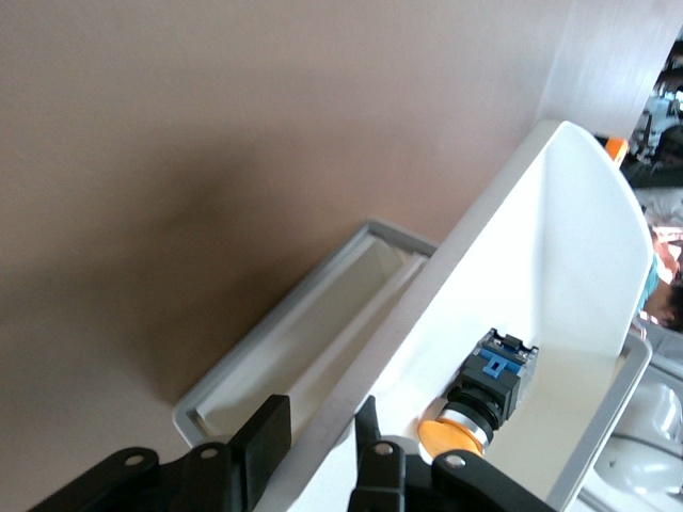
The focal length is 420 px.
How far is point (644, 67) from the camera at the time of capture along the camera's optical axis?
1.06 metres

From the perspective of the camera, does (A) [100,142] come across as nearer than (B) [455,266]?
No

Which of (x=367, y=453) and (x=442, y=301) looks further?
(x=442, y=301)

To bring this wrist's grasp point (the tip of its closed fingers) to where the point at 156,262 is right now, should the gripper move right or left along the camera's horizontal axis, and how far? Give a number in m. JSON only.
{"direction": "left", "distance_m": 0.132}

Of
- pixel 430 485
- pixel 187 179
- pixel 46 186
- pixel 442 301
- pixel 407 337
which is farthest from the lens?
pixel 187 179

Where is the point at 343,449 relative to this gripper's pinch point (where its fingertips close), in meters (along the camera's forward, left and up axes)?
(0.024, -0.010, -0.024)

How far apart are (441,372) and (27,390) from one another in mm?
279

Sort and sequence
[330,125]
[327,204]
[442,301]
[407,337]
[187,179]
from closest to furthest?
1. [407,337]
2. [442,301]
3. [187,179]
4. [330,125]
5. [327,204]

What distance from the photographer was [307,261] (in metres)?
0.43

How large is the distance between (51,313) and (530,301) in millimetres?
334

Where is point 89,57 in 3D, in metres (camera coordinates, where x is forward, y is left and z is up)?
(0.231, 0.144, 0.115)

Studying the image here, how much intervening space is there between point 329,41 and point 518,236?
0.22m

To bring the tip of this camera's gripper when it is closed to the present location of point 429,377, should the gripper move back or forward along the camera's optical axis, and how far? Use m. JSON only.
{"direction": "forward", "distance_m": 0.069}

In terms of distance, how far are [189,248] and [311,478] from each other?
23.9 centimetres

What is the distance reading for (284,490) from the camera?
130 millimetres

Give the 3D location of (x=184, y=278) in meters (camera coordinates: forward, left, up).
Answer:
(0.336, 0.131, -0.015)

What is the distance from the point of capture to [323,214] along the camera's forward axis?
423 millimetres

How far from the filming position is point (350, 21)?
0.35 metres

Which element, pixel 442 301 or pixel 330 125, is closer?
pixel 442 301

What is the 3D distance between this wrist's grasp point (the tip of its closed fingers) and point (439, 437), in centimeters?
9.7

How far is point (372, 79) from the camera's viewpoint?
0.39 m

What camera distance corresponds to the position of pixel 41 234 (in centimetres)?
25.0

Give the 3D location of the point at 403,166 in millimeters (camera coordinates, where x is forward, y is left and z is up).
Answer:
(486, -69, 110)

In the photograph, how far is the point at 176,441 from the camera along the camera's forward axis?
40.5cm

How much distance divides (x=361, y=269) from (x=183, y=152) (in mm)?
212

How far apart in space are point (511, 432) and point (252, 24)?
0.38 m

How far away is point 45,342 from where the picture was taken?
27.8 cm
